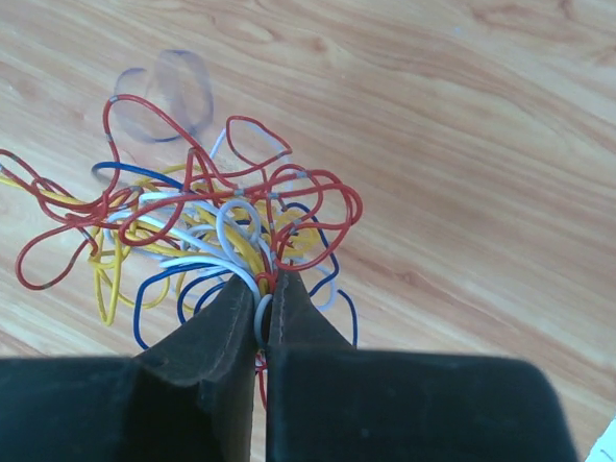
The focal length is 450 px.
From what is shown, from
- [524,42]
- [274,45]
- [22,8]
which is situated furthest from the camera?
[22,8]

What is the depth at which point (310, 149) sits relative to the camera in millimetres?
295

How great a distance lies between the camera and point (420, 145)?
28.3 cm

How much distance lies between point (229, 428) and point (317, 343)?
0.022 metres

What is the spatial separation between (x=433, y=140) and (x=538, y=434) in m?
0.267

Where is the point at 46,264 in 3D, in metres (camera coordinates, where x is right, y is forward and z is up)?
(-0.207, 0.340, -0.026)

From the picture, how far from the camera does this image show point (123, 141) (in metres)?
0.316

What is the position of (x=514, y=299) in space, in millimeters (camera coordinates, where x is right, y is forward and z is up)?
(128, 286, -43)

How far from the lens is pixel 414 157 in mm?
285

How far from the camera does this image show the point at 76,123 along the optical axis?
0.321 meters

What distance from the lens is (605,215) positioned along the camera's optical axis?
0.272 meters

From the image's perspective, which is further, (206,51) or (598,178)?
(206,51)

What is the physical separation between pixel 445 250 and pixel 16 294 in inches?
13.09

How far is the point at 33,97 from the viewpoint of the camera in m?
0.324

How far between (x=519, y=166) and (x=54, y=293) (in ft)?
1.136

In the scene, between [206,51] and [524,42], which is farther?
[206,51]

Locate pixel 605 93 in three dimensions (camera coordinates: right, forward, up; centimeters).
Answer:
(16.9, 26.4, 7.9)

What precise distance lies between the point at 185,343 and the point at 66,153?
30.1cm

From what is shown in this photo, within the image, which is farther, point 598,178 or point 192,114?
point 192,114

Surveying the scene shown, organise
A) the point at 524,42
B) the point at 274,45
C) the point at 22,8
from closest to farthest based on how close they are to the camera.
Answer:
the point at 524,42
the point at 274,45
the point at 22,8

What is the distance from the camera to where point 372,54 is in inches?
11.07

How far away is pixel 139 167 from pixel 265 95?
0.347 feet

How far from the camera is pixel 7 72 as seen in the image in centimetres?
32.4
